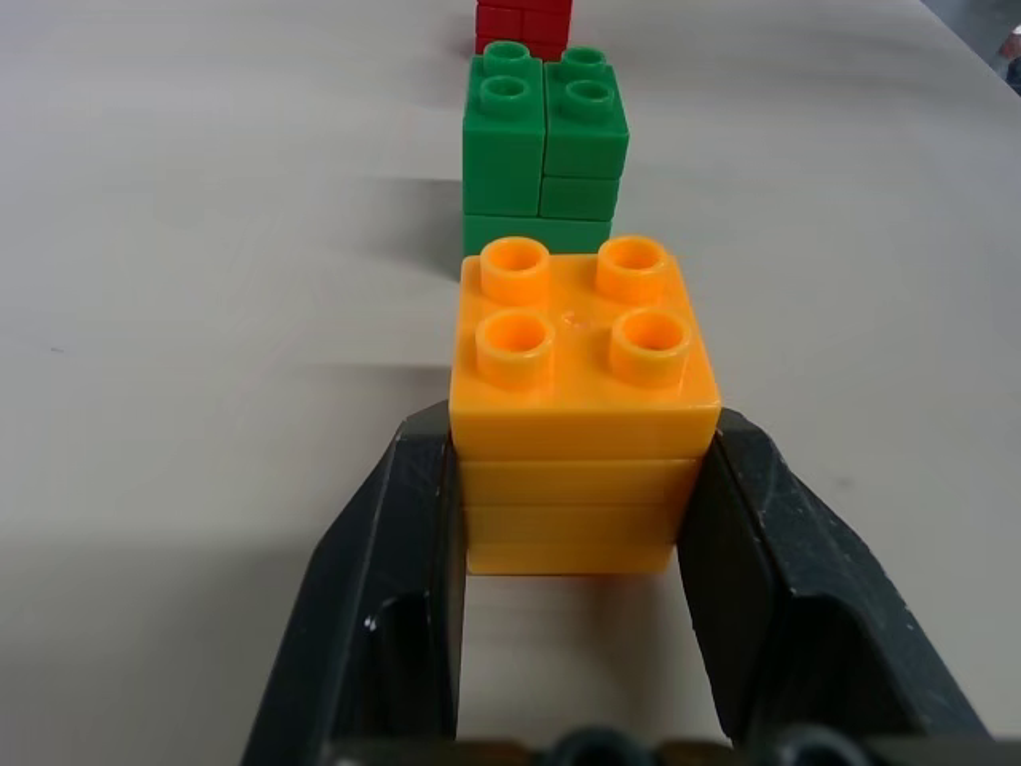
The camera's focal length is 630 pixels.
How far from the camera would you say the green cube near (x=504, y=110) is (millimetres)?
That's 117 millimetres.
